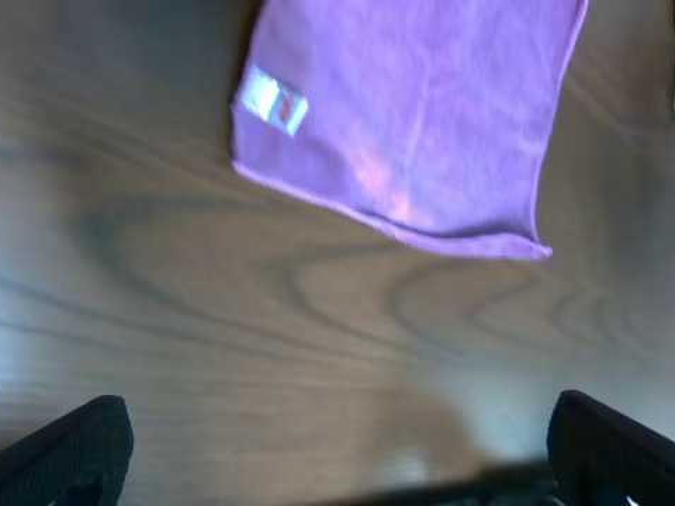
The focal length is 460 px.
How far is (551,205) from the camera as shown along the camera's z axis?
454mm

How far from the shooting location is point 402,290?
352 millimetres

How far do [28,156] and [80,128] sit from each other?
1.03 inches

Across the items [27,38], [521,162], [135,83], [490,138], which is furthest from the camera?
[521,162]

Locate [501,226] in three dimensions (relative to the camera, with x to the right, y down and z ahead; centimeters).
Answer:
(14.3, -2.3, 40.1)

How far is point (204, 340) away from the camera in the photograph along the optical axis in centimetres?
26.5

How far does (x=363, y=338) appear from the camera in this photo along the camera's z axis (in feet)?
1.10

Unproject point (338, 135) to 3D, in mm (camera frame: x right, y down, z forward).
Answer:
(0, -75, 292)

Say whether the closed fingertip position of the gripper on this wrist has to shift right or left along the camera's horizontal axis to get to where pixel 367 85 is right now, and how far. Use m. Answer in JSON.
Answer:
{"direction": "right", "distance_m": 0.022}

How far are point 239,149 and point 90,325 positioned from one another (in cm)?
12.2

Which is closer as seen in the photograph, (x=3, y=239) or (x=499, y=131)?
(x=3, y=239)

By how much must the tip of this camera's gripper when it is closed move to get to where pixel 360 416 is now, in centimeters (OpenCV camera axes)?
(2.0, 9.0, 24.9)

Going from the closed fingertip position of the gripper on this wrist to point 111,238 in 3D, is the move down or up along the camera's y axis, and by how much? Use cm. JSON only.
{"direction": "up", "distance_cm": 4.1}

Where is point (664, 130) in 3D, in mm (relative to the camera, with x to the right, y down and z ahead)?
(413, -156, 578)

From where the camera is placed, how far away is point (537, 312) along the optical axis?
0.47 m

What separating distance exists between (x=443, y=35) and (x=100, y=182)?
0.846 feet

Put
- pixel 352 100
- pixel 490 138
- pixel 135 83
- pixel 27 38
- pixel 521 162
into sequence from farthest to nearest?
pixel 521 162 → pixel 490 138 → pixel 352 100 → pixel 135 83 → pixel 27 38

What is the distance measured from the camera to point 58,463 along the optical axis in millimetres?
73

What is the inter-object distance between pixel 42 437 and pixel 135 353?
0.597 feet

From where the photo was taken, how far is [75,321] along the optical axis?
225 millimetres

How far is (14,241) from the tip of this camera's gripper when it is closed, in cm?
18.7

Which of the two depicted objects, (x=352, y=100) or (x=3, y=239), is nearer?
(x=3, y=239)

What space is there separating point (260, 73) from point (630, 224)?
506mm

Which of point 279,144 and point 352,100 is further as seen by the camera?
point 352,100

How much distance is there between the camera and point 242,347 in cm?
28.0

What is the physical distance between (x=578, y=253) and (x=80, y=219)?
18.67 inches

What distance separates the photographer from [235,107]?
25.4 centimetres
